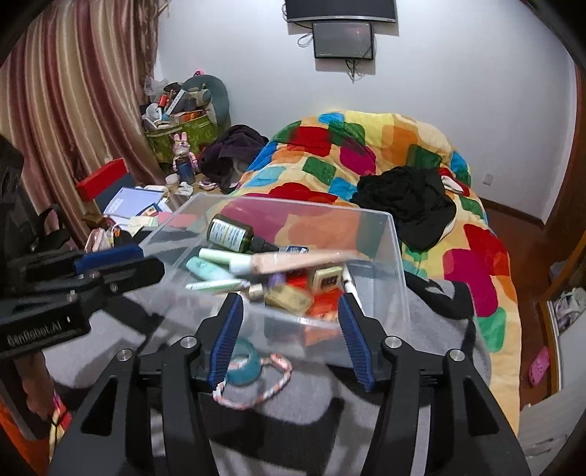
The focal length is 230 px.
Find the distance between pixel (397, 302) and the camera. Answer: 15.7 cm
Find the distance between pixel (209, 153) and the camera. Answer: 92.9 cm
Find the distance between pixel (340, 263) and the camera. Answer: 25.0 cm
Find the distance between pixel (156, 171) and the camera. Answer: 162.4 cm
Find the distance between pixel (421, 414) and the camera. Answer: 12.8 cm
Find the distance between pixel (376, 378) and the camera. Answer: 6.1 cm
